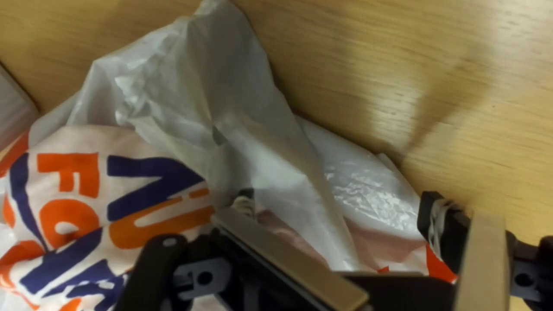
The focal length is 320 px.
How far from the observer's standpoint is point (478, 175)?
0.180m

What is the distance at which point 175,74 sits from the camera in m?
0.135

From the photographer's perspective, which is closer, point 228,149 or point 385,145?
point 228,149

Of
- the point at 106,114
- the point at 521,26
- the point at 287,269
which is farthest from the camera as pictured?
the point at 106,114

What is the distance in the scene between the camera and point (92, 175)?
0.144 meters

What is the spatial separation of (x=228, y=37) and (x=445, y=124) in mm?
117

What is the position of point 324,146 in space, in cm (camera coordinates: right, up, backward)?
(2.7, 0.6, -18.4)

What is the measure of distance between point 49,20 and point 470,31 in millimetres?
210

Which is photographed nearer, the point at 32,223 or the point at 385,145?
the point at 32,223

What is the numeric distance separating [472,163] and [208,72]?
148 millimetres

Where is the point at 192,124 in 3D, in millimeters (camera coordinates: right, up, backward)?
(-36, 14, -134)

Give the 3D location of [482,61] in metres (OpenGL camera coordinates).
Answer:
(0.089, 0.042, -0.138)

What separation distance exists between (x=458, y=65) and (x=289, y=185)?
0.093 m

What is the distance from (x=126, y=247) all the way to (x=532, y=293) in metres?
0.158

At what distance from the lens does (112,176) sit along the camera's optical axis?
0.473 ft

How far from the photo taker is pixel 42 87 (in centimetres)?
21.1

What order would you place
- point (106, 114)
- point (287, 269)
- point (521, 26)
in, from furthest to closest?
1. point (106, 114)
2. point (521, 26)
3. point (287, 269)

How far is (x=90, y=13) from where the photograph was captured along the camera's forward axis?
6.50 inches

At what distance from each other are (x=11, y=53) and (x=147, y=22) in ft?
0.343

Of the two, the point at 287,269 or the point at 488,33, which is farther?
the point at 488,33

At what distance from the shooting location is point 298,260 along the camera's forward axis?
0.091 meters

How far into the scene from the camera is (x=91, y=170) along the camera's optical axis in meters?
0.144

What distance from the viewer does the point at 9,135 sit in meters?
0.209
